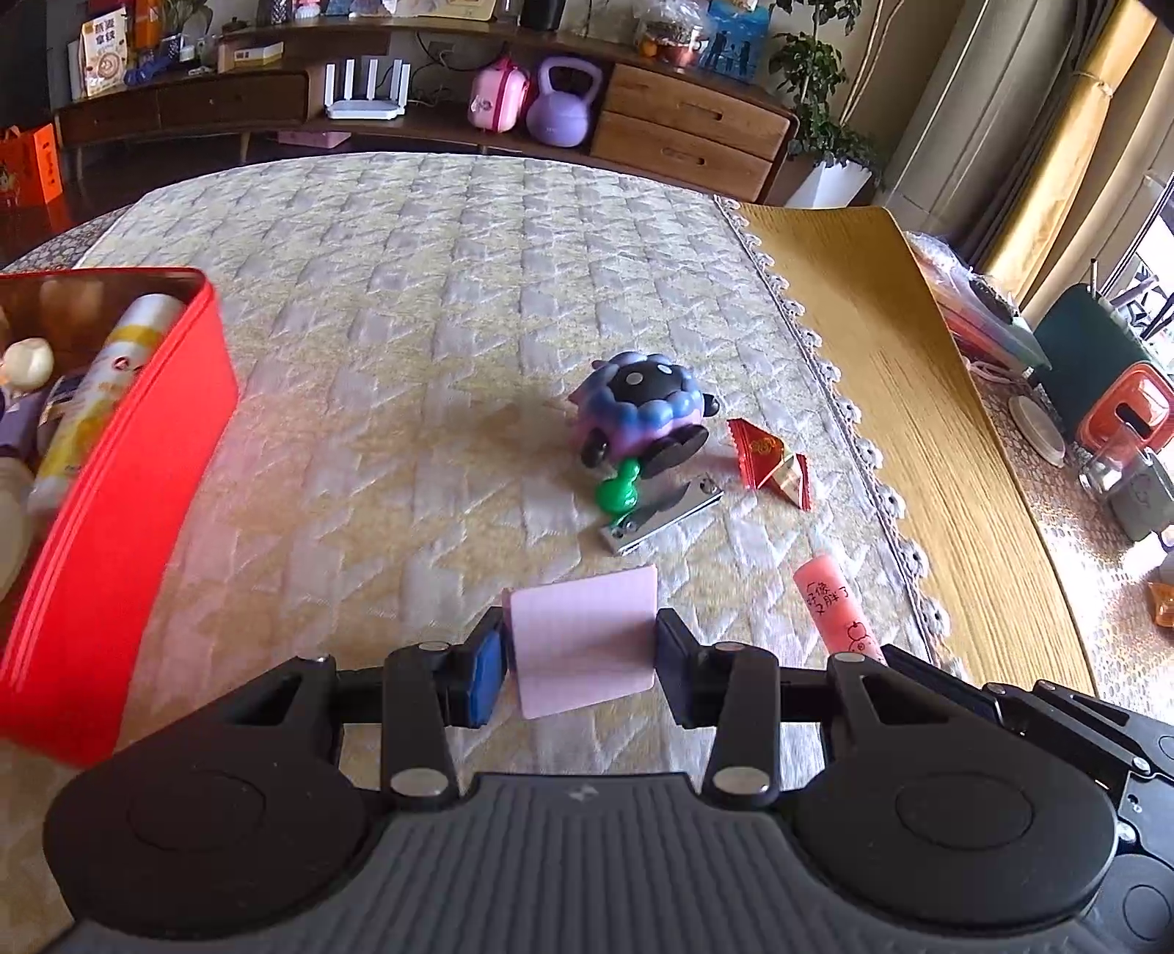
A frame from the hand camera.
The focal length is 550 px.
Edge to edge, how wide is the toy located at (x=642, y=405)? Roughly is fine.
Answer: 5 cm
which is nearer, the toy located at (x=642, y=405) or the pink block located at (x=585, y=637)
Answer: the pink block
